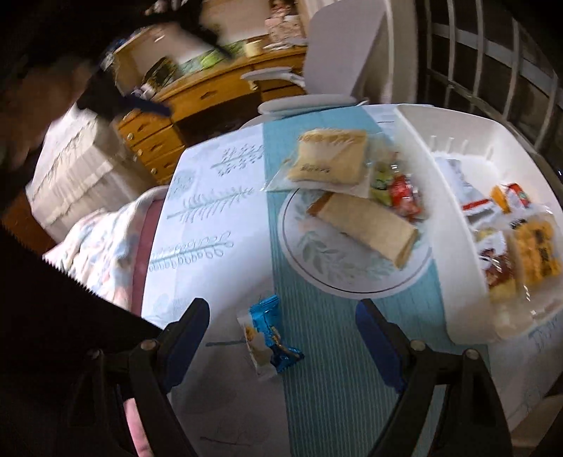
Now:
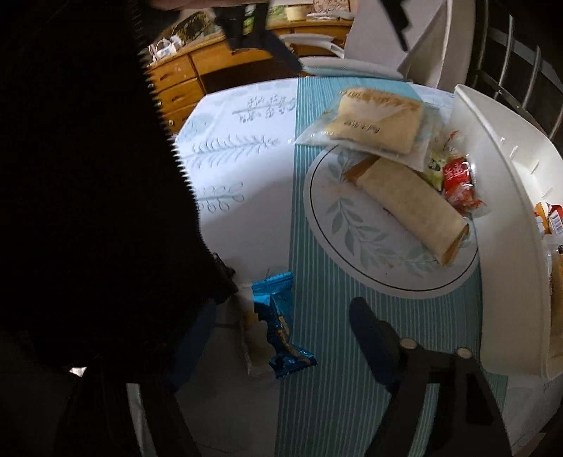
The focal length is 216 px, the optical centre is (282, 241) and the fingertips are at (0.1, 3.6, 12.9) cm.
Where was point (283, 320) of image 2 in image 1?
[275, 329]
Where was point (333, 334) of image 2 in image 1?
[315, 333]
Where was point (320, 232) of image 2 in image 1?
[294, 261]
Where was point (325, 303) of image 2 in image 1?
[305, 313]
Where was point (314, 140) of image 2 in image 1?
[281, 186]
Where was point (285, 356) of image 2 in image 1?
[280, 354]
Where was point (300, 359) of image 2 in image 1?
[292, 355]
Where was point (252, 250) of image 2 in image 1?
[246, 283]
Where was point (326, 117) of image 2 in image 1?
[287, 164]
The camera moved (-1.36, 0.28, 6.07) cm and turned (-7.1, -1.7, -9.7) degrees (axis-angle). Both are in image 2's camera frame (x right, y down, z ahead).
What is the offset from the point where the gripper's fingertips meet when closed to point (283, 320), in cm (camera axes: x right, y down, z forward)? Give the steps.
Same point in image 1: (275, 329)
Lens distortion: too large to triangulate
Depth ≈ 14.0 cm
Right of the camera ≈ 0.0 cm
Down from the camera ≈ 5.3 cm
From the fingertips = (right, down, depth) - fingertips = (0.0, 5.3, 14.0) - (0.1, 3.6, 12.9) = (-0.1, 1.7, 1.1) cm
Would the fingertips close on that exact spot? no
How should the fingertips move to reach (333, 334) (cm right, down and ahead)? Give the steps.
Same point in image 1: (315, 333)
Lens distortion: too large to triangulate
Depth ≈ 15.0 cm
Right of the camera ≈ 3.9 cm
Down from the camera ≈ 7.0 cm
From the fingertips = (right, down, depth) - fingertips = (3.9, 7.0, 15.0) - (0.1, 3.6, 12.9) = (3.8, 3.4, 2.1) cm
Would the fingertips close on that exact spot? no
